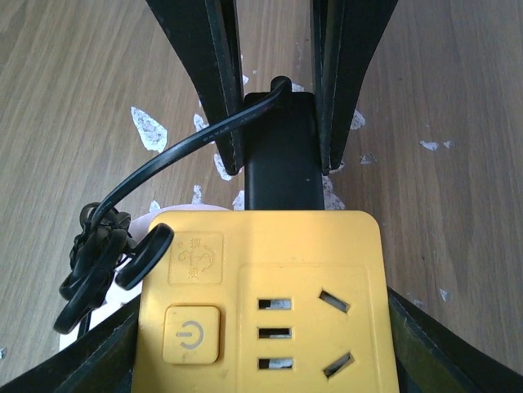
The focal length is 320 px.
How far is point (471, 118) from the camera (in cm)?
19.3
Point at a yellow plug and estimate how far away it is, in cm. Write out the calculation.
Pixel: (262, 300)
Edges: (141, 302), (386, 302)
Span in pixels = 386 - 141 = 245 px
Real span ≈ 5.7 cm
Distance = focal length · real span / span in pixels = 320 · 5.7 / 245 = 7.4 cm
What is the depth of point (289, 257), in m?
0.08
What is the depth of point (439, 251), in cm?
16.6
